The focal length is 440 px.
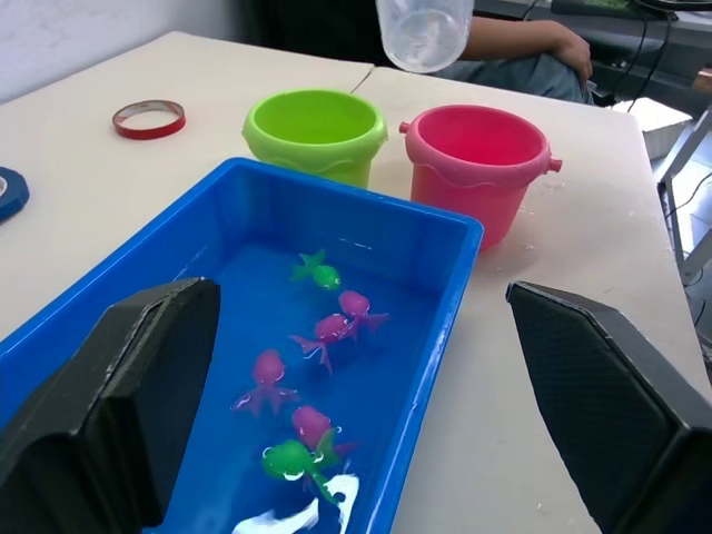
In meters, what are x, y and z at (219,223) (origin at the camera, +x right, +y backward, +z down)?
(-0.098, -0.330, -0.031)

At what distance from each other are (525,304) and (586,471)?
0.109 ft

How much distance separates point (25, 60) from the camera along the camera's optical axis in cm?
60.5

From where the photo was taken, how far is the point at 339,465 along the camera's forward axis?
23.3cm

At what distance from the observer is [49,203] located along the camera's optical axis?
0.437 meters

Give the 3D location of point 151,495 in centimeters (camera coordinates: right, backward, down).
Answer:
(-2.9, -6.3, 3.3)

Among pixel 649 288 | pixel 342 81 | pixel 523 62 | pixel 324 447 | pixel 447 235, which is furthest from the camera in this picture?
pixel 523 62

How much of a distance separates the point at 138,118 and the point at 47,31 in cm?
20.4

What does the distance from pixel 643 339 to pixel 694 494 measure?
22mm

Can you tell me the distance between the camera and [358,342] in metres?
0.293

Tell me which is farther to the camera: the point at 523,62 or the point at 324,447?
the point at 523,62

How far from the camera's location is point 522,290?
0.093m

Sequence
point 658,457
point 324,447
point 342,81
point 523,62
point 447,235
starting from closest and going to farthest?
point 658,457, point 324,447, point 447,235, point 342,81, point 523,62

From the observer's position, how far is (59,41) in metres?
0.641

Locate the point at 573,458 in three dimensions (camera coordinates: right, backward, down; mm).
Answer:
(38, -74, 33)

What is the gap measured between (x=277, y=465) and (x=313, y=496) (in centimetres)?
2.7

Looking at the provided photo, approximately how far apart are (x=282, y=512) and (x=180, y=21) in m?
0.883

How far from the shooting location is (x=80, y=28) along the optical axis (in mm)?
665

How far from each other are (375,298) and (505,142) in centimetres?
20.3

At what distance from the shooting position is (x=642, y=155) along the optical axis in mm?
577

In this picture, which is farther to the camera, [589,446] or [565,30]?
[565,30]

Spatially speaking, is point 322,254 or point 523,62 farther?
point 523,62

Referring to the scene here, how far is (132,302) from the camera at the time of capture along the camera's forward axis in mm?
73
